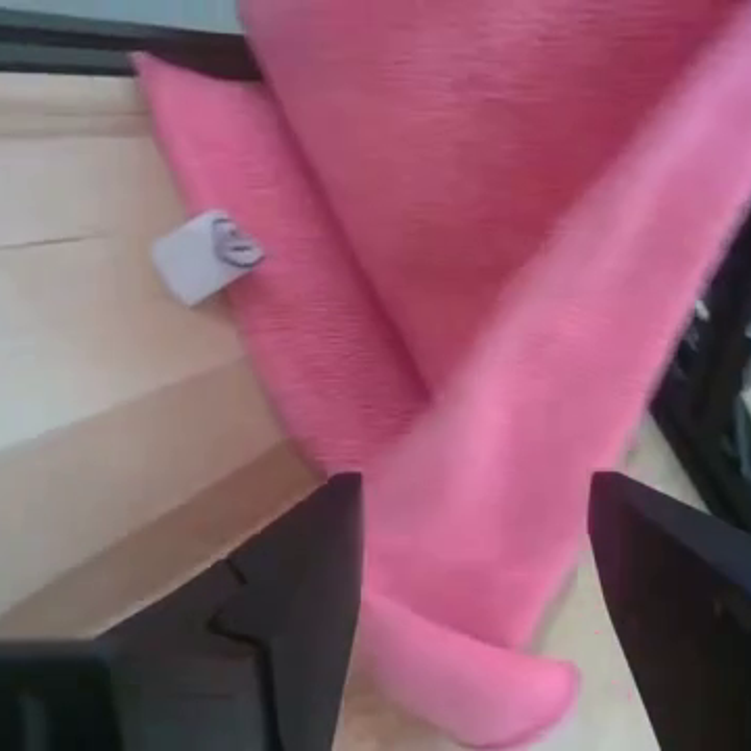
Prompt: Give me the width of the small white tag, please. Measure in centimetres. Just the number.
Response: 2.6

